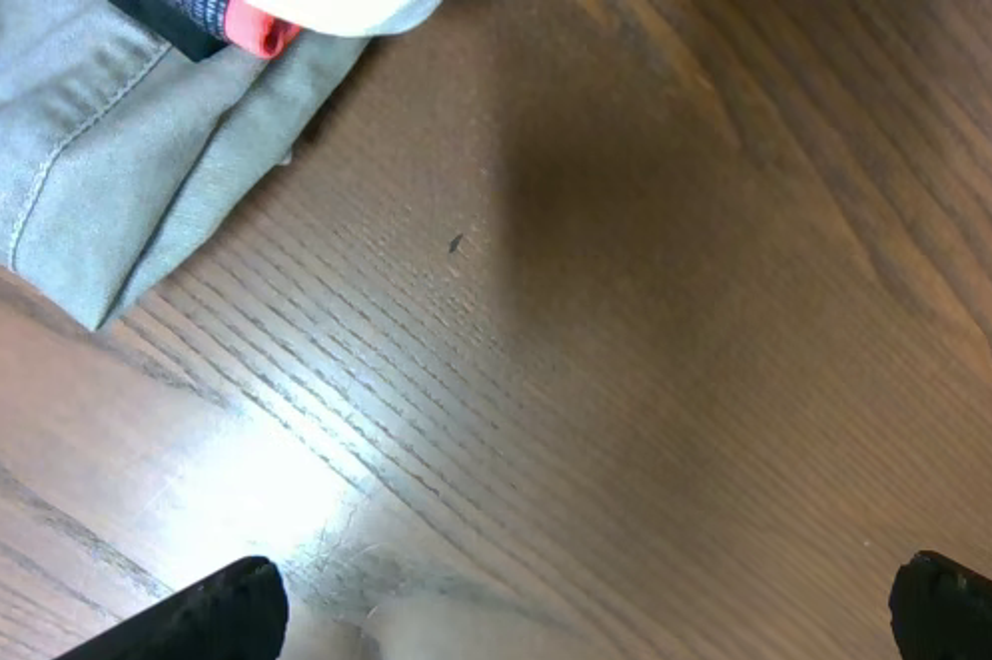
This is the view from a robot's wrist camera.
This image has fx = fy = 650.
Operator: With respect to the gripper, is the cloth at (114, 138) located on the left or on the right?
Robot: left
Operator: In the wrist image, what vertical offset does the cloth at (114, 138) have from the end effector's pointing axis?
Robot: up 0.052 m
